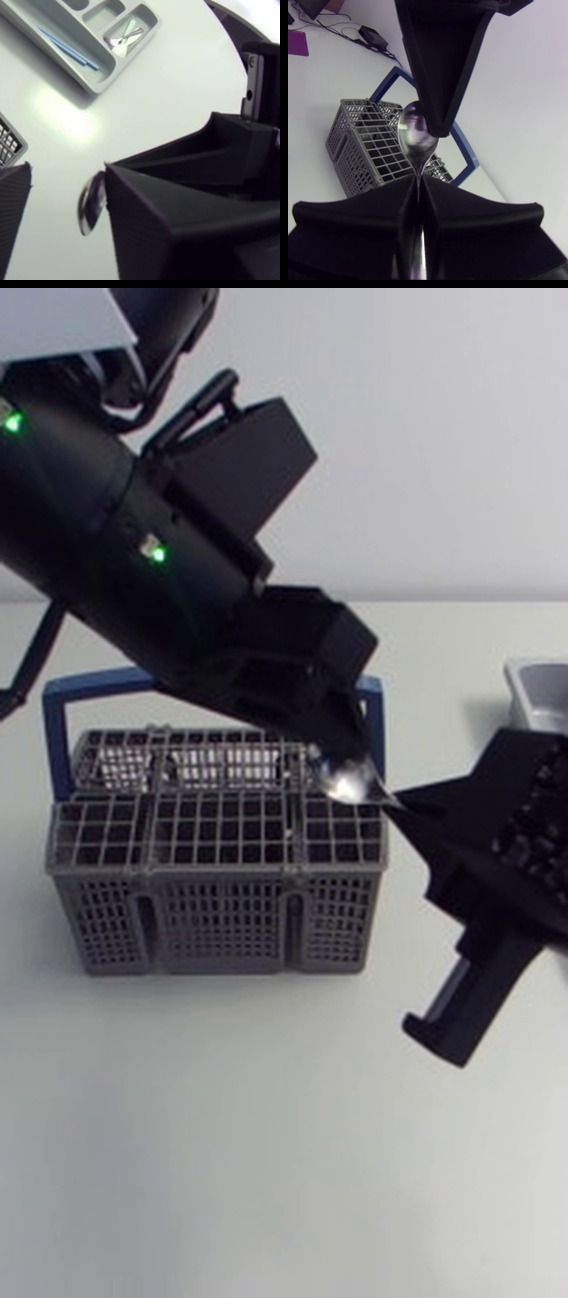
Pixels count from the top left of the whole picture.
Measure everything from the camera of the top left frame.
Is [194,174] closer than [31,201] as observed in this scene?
Yes

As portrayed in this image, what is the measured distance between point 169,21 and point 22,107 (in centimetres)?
45.4

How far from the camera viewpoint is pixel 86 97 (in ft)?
1.36

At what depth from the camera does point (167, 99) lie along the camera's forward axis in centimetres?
51.5

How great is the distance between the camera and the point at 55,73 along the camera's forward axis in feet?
1.30

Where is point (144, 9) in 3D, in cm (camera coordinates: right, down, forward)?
(2.1, -28.8, 53.5)

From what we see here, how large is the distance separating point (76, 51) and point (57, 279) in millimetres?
366

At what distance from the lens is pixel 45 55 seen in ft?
1.30

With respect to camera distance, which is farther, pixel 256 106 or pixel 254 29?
pixel 254 29

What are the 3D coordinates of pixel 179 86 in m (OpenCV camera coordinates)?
(0.086, -0.110, 0.547)

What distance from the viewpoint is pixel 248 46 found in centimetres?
14.4

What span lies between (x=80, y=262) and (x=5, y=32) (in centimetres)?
38.2

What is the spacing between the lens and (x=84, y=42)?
0.42 metres

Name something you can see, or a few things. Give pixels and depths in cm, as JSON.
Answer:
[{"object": "grey drawer organizer", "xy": [66, 41], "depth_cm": 42.5}]

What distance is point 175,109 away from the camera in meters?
0.52

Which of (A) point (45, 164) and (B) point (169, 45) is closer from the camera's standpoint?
(A) point (45, 164)

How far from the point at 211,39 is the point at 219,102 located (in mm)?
218

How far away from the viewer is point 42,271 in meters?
0.30
